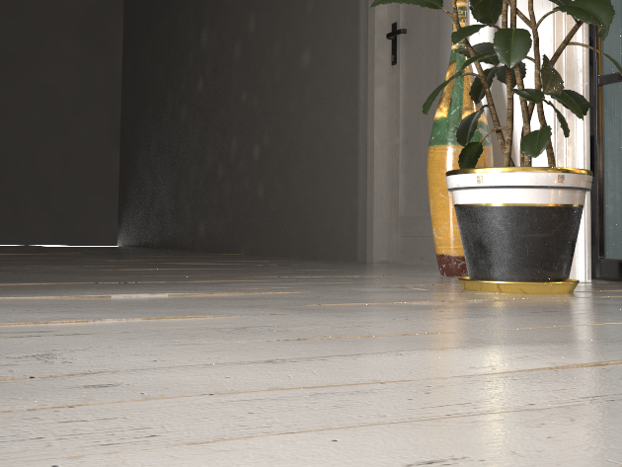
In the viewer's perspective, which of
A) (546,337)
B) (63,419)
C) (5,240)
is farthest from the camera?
(5,240)

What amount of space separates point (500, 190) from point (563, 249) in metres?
0.21

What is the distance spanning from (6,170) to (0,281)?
19.2ft

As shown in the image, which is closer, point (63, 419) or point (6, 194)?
point (63, 419)

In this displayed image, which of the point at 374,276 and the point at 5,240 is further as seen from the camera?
the point at 5,240

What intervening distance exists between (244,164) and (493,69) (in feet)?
11.2

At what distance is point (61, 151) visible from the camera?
314 inches

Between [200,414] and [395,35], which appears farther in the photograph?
[395,35]

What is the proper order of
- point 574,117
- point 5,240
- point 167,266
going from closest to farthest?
point 574,117 → point 167,266 → point 5,240

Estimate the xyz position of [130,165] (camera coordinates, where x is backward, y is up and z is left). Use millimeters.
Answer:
(-7849, 616, 1627)

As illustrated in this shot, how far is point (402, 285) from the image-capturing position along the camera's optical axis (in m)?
2.33

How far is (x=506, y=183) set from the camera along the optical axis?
2030mm

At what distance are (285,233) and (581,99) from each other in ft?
9.63

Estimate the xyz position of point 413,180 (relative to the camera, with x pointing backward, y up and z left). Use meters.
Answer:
(-4.11, 0.25, -0.48)

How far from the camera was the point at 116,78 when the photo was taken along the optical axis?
8.20 meters

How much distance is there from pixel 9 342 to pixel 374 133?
3320mm

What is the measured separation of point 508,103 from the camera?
7.26 ft

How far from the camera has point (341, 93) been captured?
4.46 metres

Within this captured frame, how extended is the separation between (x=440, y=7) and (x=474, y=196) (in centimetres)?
51

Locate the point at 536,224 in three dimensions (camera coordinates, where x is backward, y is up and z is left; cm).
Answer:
(-204, 2, -53)

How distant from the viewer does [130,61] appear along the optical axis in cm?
793

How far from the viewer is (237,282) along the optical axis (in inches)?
92.5

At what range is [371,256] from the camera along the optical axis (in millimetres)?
4269
